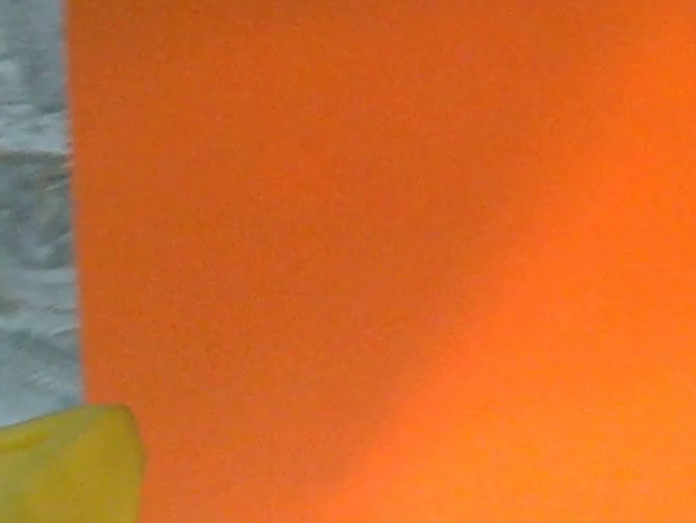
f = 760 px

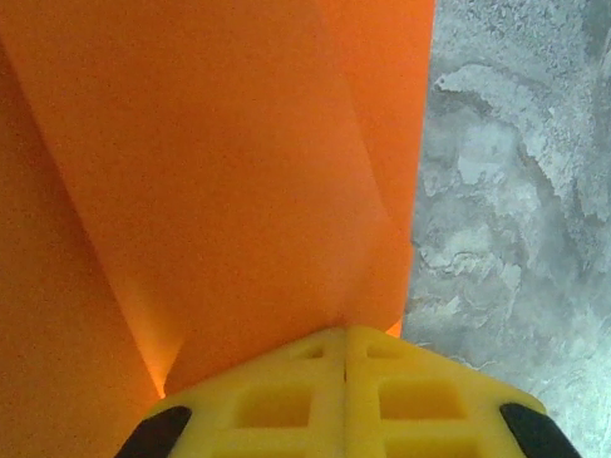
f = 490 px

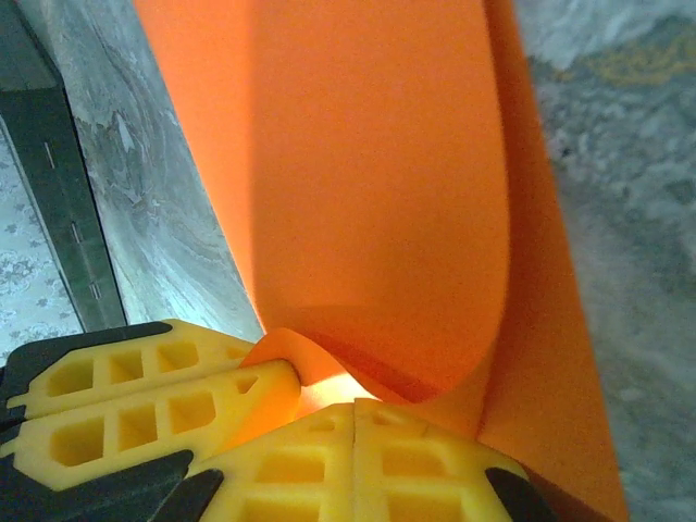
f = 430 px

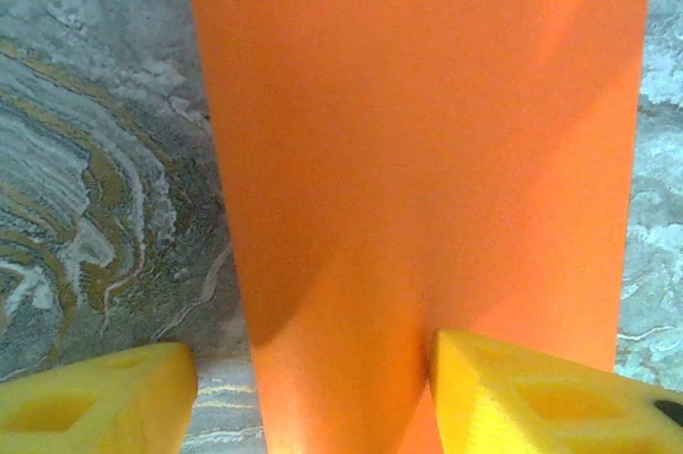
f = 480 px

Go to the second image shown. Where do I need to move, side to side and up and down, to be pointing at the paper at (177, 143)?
Left: 2.1 centimeters, then up: 4.8 centimeters
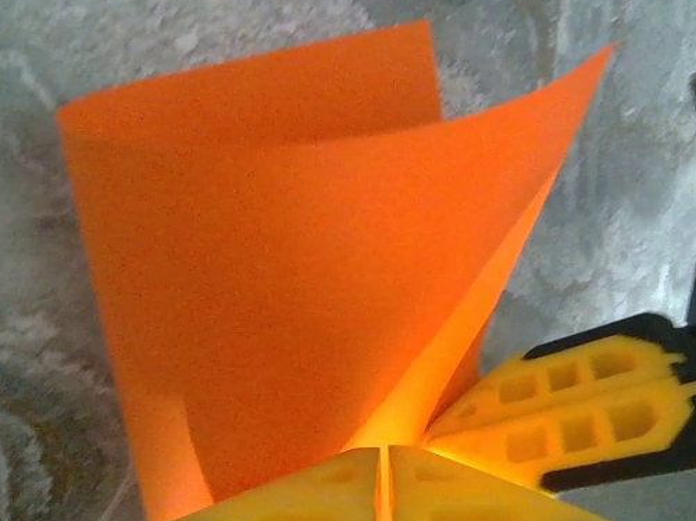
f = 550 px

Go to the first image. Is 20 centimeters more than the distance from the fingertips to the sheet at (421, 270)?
Yep
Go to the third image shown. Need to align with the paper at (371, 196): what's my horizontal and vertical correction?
Right: 0.3 centimeters, then up: 5.2 centimeters
